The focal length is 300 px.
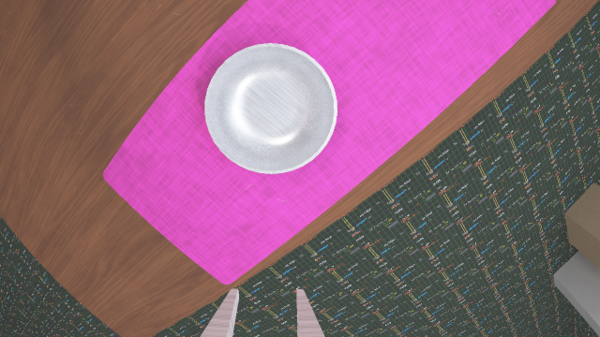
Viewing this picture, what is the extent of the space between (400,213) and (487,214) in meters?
0.424

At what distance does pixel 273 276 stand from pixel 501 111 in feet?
3.685

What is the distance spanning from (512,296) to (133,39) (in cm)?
194.3

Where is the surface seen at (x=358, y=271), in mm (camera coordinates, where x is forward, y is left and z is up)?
(1194, -244, -431)

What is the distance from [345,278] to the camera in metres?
1.205

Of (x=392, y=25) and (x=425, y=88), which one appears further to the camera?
(x=425, y=88)

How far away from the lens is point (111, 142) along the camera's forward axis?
0.315 meters

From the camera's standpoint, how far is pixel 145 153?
31.9 cm

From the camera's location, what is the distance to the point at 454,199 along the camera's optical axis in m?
1.085

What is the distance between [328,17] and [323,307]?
1264 millimetres

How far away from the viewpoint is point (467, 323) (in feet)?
4.487

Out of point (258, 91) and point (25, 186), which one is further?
point (25, 186)

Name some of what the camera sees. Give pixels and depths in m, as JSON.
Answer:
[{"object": "bowl", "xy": [271, 109], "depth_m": 0.301}]

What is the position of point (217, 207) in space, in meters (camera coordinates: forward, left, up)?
(0.344, 0.096, -0.046)

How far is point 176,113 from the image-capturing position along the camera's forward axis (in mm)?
304

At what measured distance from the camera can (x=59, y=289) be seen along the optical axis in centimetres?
127.5

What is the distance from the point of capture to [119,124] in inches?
12.10

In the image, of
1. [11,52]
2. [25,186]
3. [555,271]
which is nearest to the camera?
[11,52]
